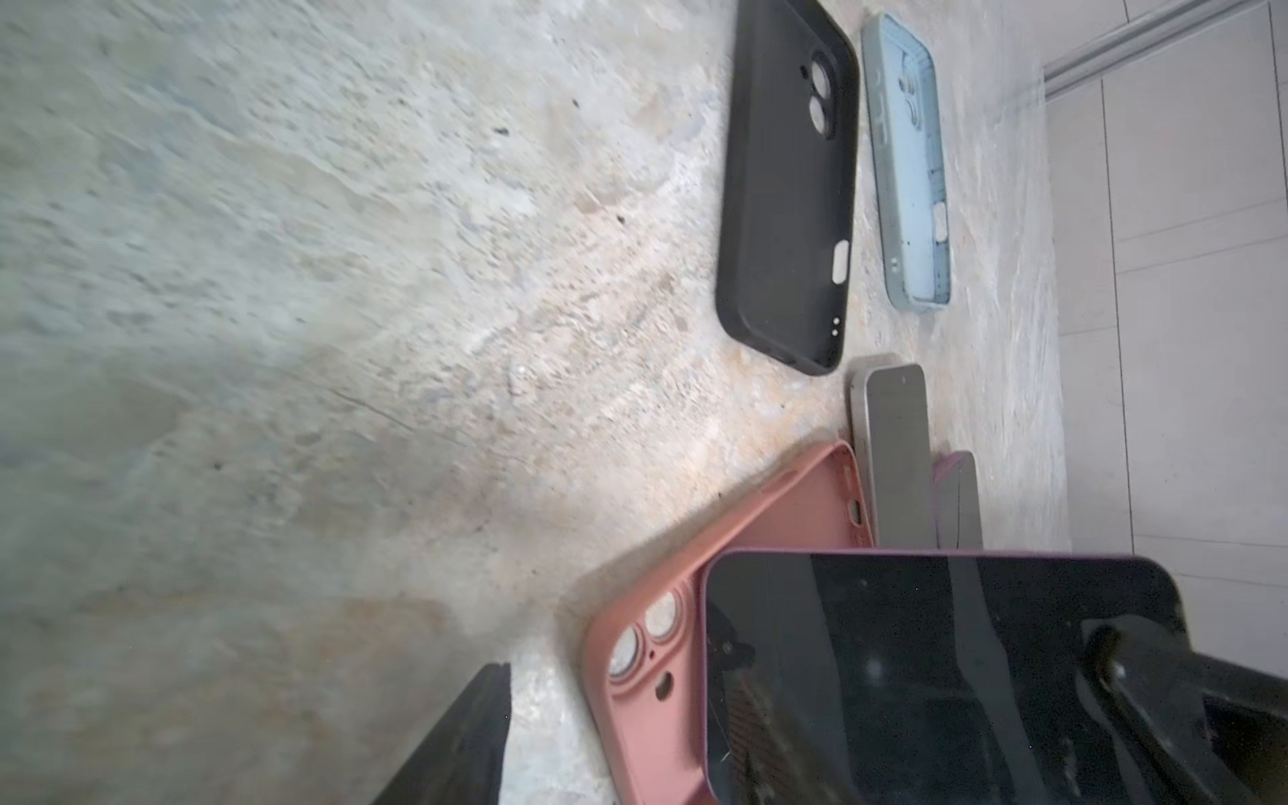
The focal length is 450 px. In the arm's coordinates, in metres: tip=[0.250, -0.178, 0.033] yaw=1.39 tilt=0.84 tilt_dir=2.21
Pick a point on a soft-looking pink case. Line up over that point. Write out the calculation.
Soft-looking pink case: at (793, 512)
Where the gripper would land: (551, 651)
Offset right in the image ≈ 0.104 m
Offset up in the image ≈ 0.029 m
Image right, in the arm's axes = (cos(yaw), sin(yaw)) = (cos(1.39), sin(1.39)) = (0.180, 0.984)
Image up, in the arm's axes = (-sin(yaw), cos(yaw)) = (-0.984, 0.180)
Move = offset right × image right + offset up × image up = 0.104 × (0.180, 0.984) + 0.029 × (-0.984, 0.180) = (-0.010, 0.108) m
Target = tip + move = (0.250, -0.178) + (-0.010, 0.108) = (0.240, -0.070) m
Length of the move = √((-0.010)² + 0.108²) = 0.108 m
Lined up before moving (within 0.02 m)? 0.108 ≥ 0.02, so no
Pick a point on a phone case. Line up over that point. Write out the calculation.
Phone case: at (789, 166)
Where the gripper would land: (551, 651)
Offset right in the image ≈ 0.106 m
Offset up in the image ≈ 0.165 m
Image right, in the arm's axes = (cos(yaw), sin(yaw)) = (cos(1.39), sin(1.39)) = (0.180, 0.984)
Image up, in the arm's axes = (-sin(yaw), cos(yaw)) = (-0.984, 0.180)
Move = offset right × image right + offset up × image up = 0.106 × (0.180, 0.984) + 0.165 × (-0.984, 0.180) = (-0.143, 0.134) m
Target = tip + move = (0.250, -0.178) + (-0.143, 0.134) = (0.107, -0.044) m
Length of the move = √((-0.143)² + 0.134²) = 0.196 m
Lined up before moving (within 0.02 m)? 0.196 ≥ 0.02, so no
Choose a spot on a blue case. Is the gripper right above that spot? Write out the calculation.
Blue case: at (901, 88)
Where the gripper would land: (551, 651)
Offset right in the image ≈ 0.226 m
Offset up in the image ≈ 0.261 m
Image right, in the arm's axes = (cos(yaw), sin(yaw)) = (cos(1.39), sin(1.39)) = (0.180, 0.984)
Image up, in the arm's axes = (-sin(yaw), cos(yaw)) = (-0.984, 0.180)
Move = offset right × image right + offset up × image up = 0.226 × (0.180, 0.984) + 0.261 × (-0.984, 0.180) = (-0.216, 0.269) m
Target = tip + move = (0.250, -0.178) + (-0.216, 0.269) = (0.034, 0.091) m
Length of the move = √((-0.216)² + 0.269²) = 0.345 m
Lined up (within 0.02 m)? 0.345 ≥ 0.02, so no
